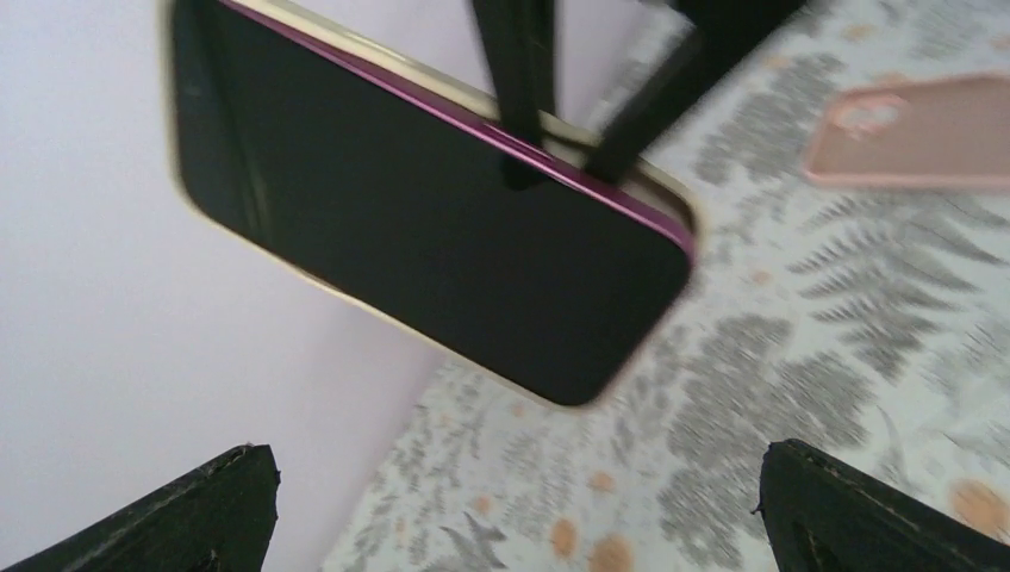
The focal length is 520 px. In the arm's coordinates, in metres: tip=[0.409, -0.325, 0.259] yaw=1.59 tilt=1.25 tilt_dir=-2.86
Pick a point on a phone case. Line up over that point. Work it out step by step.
Phone case: at (910, 134)
Where the gripper would land: below the picture
Offset right in the picture ~ 0.139 m
Offset up in the picture ~ 0.247 m
Picture right, in the arm's axes = (cos(yaw), sin(yaw)) = (cos(1.59), sin(1.59)) = (-0.019, 1.000)
Picture up, in the arm's axes = (-sin(yaw), cos(yaw)) = (-1.000, -0.019)
Move = offset right * picture right + offset up * picture up = 0.139 * (-0.019, 1.000) + 0.247 * (-1.000, -0.019) = (-0.250, 0.134) m
Target = tip + move = (0.409, -0.325) + (-0.250, 0.134) = (0.159, -0.191) m
Distance to move = sqrt((-0.250)**2 + 0.134**2) = 0.284 m
Already lined up (within 0.02 m)? 0.284 >= 0.02, so no
